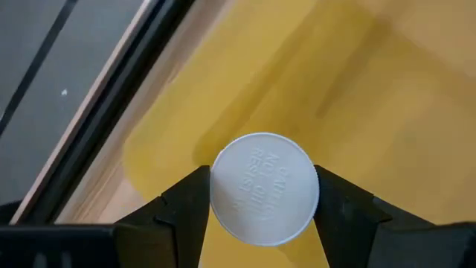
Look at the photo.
1. For a two-finger grasp, how wide is the white cap @ (265,188) in metres?
0.043 metres
2. Estimate the camera's range to the white cap @ (265,188). Use metres.
0.093 metres
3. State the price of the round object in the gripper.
Can't tell from the photo.
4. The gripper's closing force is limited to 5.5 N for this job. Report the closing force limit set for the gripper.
5.5 N
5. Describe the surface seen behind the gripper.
It is a smooth yellow surface with a pale edge, next to a dark strip and a grey area.
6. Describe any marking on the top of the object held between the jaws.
It has raised lettering on its top.
